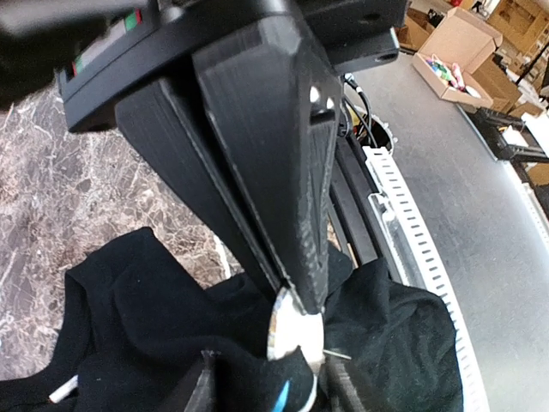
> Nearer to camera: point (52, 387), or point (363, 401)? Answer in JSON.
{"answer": "point (363, 401)"}
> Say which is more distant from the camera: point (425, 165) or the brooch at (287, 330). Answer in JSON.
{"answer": "point (425, 165)"}
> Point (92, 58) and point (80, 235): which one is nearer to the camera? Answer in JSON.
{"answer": "point (92, 58)"}
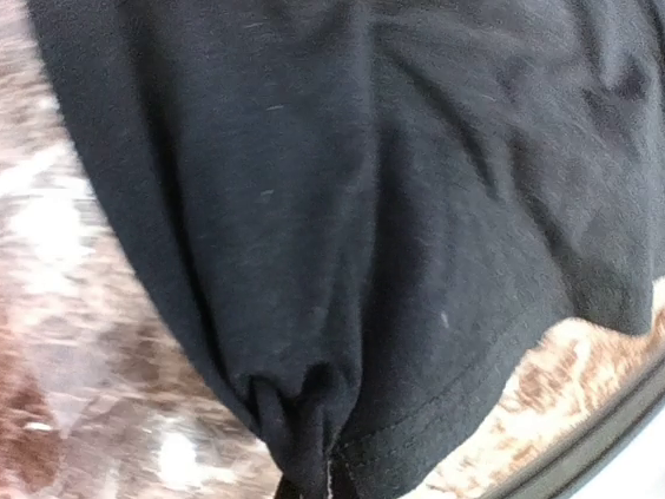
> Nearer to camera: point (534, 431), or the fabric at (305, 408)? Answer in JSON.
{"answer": "fabric at (305, 408)"}
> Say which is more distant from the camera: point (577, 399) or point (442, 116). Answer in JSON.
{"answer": "point (577, 399)"}
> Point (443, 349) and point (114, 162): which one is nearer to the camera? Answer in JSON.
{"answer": "point (114, 162)"}
